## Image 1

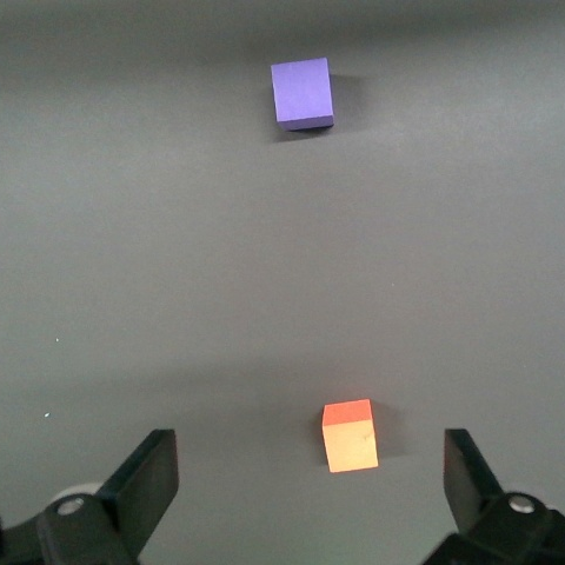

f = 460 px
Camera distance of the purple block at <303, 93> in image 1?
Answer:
500 mm
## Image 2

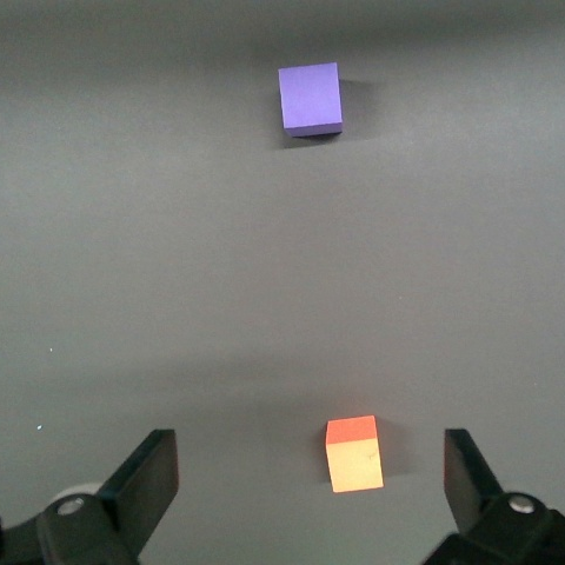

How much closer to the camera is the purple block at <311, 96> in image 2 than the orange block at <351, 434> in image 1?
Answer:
77 mm
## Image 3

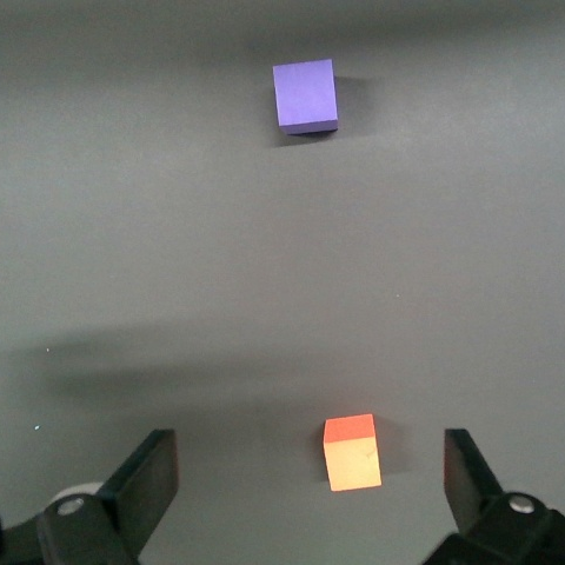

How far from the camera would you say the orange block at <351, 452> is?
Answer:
535 mm
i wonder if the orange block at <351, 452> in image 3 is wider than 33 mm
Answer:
yes
